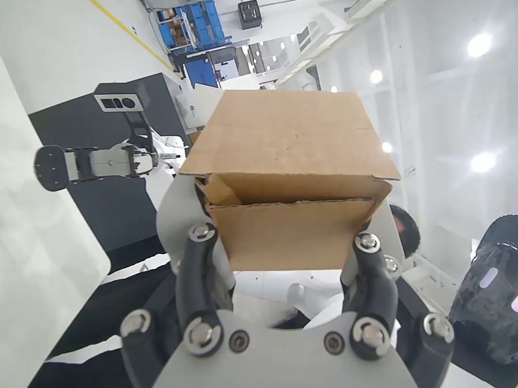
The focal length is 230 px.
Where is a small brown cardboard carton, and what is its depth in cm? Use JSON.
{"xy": [291, 171], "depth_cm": 8.3}
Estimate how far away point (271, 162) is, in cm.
8.7
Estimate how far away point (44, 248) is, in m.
0.428
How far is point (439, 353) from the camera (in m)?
0.063
